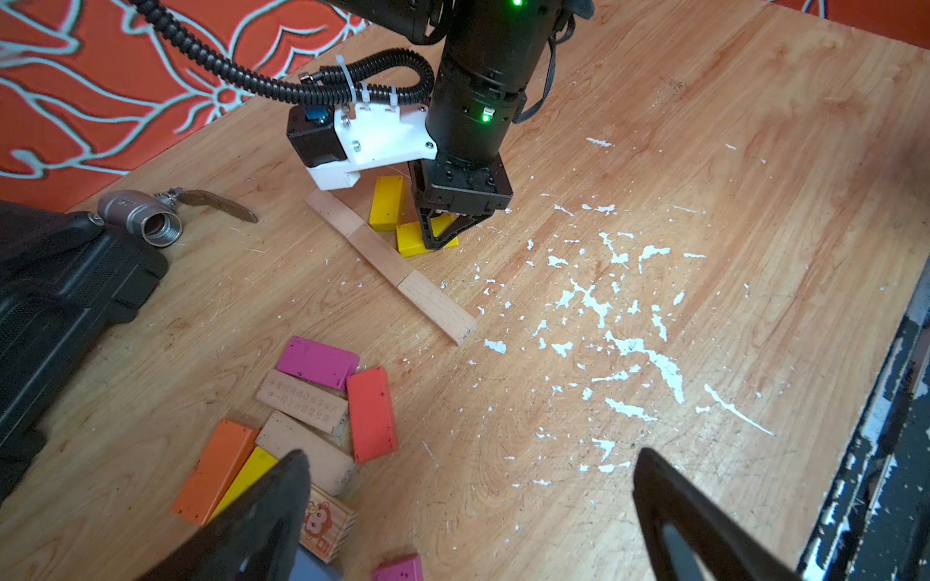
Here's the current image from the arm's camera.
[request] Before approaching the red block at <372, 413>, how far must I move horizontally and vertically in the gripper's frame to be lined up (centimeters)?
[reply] Left 7.5 centimeters; down 10.9 centimeters.
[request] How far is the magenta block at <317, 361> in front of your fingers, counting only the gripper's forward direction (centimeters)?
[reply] 15.1 centimeters.
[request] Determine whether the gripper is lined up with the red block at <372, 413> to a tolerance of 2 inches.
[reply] Nope.
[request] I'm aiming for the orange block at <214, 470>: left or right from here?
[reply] Left.
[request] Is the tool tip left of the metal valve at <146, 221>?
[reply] Nope.
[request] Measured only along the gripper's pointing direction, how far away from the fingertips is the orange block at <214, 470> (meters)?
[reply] 0.093 meters.
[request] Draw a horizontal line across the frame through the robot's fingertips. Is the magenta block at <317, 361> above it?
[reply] Yep.
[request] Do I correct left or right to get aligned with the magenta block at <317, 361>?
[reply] Left.
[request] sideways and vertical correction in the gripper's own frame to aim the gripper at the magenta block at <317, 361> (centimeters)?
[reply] Left 12.8 centimeters; down 9.1 centimeters.
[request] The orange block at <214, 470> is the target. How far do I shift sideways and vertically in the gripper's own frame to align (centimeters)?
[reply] Left 19.0 centimeters; down 13.8 centimeters.
